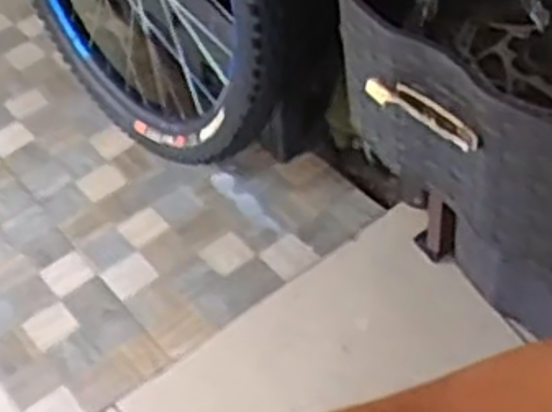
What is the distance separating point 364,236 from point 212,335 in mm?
272

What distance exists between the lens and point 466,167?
0.847 metres

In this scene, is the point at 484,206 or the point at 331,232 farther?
the point at 331,232

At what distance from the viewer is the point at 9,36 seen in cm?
182.5

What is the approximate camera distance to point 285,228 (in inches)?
57.12

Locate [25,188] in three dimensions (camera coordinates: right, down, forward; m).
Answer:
(-0.416, -0.028, 1.556)

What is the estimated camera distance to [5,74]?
1.735m

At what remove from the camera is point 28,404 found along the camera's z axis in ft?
4.161

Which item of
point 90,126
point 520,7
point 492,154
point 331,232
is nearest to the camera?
point 492,154

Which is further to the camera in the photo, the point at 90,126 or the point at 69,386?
the point at 90,126

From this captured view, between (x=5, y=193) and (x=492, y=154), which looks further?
(x=5, y=193)

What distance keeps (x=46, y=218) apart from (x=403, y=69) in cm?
83.7

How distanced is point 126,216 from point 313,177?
30.0cm

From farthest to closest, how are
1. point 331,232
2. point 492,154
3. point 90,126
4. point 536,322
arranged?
point 90,126, point 331,232, point 536,322, point 492,154

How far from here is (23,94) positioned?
1.687 m

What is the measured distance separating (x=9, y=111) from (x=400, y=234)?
0.743m

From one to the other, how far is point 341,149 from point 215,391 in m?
0.461

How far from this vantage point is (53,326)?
1.362m

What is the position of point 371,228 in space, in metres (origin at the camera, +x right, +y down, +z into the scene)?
(0.140, 0.032, 1.426)

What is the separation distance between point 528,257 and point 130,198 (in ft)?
2.609

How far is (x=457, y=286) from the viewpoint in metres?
1.316

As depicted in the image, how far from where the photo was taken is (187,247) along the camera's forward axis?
4.739 feet

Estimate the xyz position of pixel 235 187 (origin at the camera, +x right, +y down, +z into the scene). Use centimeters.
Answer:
(-6.6, -3.1, 151.4)
